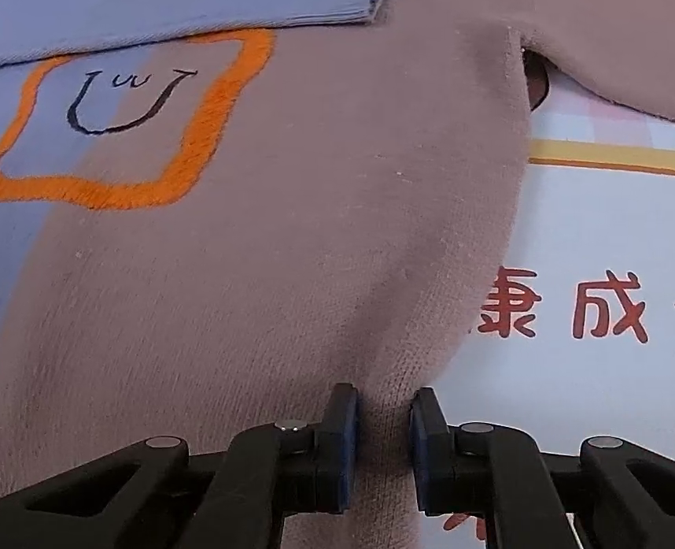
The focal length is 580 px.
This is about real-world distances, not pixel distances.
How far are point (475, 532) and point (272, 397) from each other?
0.227 feet

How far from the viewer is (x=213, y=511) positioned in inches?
2.79

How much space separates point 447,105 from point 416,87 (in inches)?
0.75

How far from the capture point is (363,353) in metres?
0.172

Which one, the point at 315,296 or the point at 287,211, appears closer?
the point at 315,296

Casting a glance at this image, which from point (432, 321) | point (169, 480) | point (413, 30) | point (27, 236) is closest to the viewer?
point (169, 480)

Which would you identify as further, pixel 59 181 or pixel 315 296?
pixel 59 181

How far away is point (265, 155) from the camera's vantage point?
0.749ft

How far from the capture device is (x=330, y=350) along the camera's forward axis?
0.176 meters

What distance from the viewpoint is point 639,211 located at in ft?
0.649

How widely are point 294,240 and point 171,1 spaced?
0.203 metres

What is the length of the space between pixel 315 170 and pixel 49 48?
207 millimetres

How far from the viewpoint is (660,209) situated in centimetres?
19.7

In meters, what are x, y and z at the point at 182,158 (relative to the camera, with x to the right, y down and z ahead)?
(-0.064, -0.047, 0.234)

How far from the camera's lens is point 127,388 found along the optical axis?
17.8cm

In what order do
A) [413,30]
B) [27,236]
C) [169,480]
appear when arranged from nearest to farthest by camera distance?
[169,480]
[27,236]
[413,30]

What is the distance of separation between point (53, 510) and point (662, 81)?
0.271 meters

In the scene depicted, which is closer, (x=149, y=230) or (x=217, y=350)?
(x=217, y=350)

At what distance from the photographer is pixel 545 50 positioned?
239mm

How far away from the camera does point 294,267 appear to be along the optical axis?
0.196 meters

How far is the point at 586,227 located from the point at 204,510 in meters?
0.173

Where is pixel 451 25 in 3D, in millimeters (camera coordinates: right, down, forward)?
(54, -120, 261)

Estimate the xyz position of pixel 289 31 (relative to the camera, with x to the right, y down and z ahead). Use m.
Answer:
(-0.026, -0.121, 0.278)
